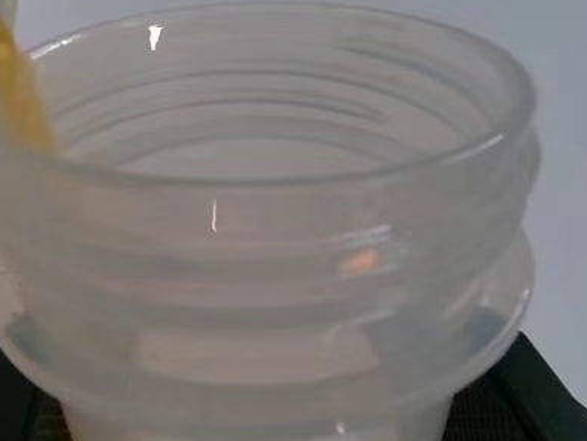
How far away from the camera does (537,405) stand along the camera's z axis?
0.070 m

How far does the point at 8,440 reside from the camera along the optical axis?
5.8 centimetres

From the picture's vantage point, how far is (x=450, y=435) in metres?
0.079

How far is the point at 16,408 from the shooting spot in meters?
0.061
